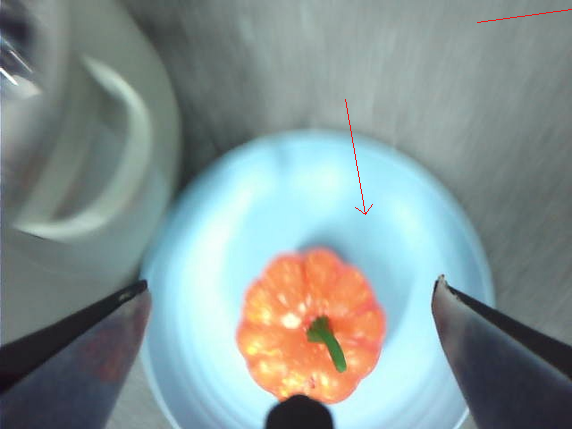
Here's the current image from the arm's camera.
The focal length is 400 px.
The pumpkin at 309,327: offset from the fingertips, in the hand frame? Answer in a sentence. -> Move the gripper 0.8 cm to the right, 4.9 cm down and 4.6 cm forward.
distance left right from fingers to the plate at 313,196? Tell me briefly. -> Around 1.4 cm to the right.
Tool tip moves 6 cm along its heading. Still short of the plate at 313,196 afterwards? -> yes
